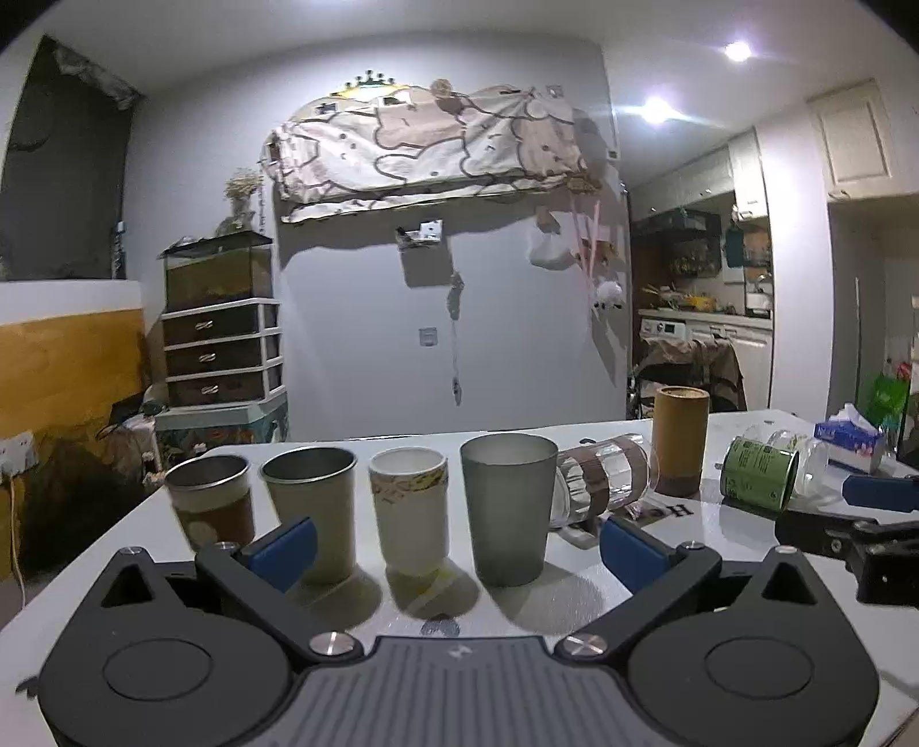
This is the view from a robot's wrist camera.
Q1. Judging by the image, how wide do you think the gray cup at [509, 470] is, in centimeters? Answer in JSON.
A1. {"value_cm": 6.3}

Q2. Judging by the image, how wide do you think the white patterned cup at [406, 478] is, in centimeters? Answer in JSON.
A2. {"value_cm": 5.5}

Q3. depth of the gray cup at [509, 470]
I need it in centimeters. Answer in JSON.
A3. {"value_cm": 29.4}

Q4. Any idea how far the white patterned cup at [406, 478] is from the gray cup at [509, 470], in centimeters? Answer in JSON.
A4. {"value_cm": 7.4}

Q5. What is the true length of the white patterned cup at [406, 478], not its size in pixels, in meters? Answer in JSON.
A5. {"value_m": 0.108}

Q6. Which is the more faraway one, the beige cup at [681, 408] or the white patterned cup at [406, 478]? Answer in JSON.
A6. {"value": "beige cup"}

